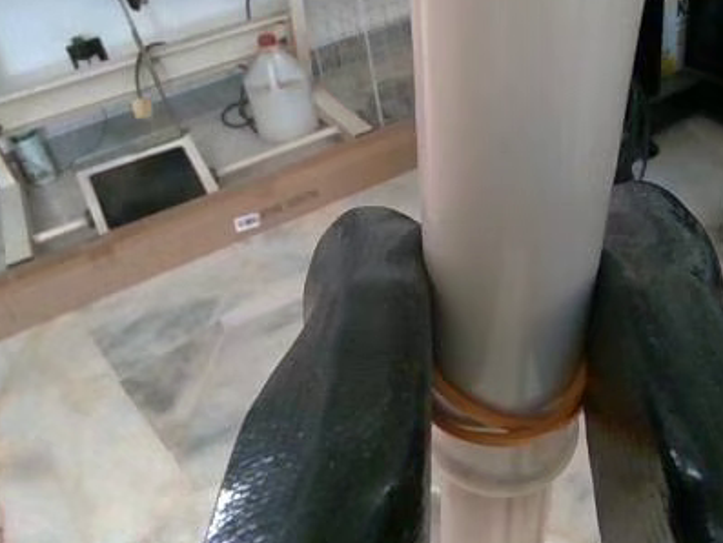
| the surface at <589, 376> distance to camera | 0.090 m |
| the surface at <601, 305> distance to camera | 0.085 m |
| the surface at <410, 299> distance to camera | 0.079 m |
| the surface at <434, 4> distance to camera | 0.064 m |
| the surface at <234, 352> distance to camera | 1.235 m |
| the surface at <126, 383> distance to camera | 1.229 m |
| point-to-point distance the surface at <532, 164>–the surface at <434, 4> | 0.018 m |
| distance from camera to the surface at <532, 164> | 0.070 m |
